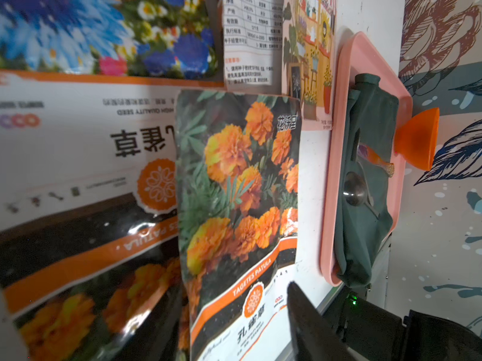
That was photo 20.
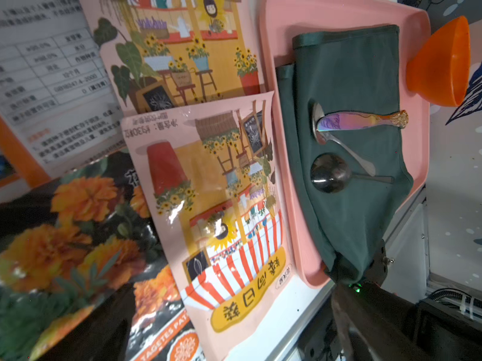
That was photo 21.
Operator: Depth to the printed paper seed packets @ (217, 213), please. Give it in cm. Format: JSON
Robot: {"estimate_cm": 14.2}
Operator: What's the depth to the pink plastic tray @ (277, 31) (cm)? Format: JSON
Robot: {"estimate_cm": 16.5}
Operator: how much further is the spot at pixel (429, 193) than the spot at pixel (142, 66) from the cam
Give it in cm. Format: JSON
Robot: {"estimate_cm": 34.3}
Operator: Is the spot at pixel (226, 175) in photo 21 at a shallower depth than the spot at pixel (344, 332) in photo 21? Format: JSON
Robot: {"estimate": false}
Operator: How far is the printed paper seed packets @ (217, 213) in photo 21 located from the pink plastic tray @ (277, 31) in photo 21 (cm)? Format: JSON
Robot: {"estimate_cm": 14.5}
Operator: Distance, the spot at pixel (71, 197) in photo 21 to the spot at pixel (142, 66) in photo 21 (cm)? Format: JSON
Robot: {"estimate_cm": 7.2}
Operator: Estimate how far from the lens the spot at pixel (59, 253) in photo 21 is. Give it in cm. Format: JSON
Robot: {"estimate_cm": 9.2}
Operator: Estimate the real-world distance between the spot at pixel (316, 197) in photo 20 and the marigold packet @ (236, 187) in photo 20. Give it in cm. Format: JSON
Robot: {"estimate_cm": 13.5}
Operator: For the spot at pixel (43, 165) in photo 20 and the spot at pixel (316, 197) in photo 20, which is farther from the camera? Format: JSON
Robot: {"estimate": "spot at pixel (316, 197) in photo 20"}
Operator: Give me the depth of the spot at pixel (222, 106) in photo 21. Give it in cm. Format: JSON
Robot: {"estimate_cm": 14.1}
